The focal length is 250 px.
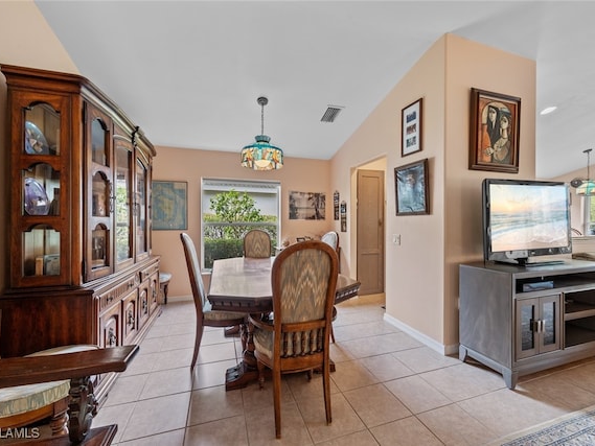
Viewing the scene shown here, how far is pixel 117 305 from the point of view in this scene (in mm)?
2084

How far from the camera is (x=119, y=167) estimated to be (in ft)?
7.82

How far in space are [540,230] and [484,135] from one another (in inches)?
41.0

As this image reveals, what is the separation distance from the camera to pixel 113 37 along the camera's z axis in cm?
219

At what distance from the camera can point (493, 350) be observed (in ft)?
6.49

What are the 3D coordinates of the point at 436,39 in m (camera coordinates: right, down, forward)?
(1.36, -1.79, 2.39)

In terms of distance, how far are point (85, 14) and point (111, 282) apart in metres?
2.10

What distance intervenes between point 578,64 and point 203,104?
4266 millimetres

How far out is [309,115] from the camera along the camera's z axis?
351 centimetres

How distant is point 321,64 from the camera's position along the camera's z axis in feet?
8.66

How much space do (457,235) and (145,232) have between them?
11.7 feet

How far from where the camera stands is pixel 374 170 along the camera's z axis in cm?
428

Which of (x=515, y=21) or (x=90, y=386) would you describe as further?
(x=515, y=21)

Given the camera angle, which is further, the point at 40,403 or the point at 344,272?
the point at 344,272

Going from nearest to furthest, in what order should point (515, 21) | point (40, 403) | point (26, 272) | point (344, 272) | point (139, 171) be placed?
1. point (40, 403)
2. point (26, 272)
3. point (515, 21)
4. point (139, 171)
5. point (344, 272)

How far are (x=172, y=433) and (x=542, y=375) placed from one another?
281 cm

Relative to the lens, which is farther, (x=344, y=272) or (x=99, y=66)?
(x=344, y=272)

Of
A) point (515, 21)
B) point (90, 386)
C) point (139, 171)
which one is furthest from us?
point (139, 171)

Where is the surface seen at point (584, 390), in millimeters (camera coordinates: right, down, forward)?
(2136, 1245, 1809)

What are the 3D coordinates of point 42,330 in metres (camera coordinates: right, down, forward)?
(-1.59, 0.67, 1.59)

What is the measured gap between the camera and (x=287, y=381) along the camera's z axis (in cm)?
201

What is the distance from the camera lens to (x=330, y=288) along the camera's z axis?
1.52 metres

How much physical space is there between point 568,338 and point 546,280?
0.54m
